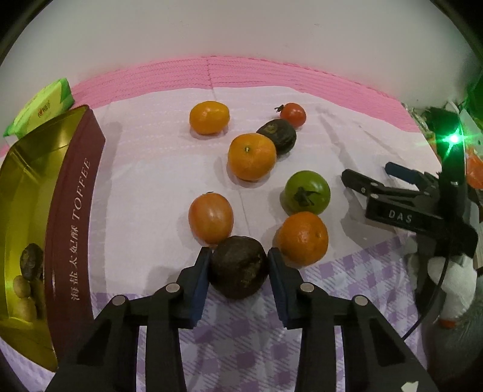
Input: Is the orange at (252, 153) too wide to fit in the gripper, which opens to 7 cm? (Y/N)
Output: N.
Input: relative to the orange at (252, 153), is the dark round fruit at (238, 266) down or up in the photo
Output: Down.
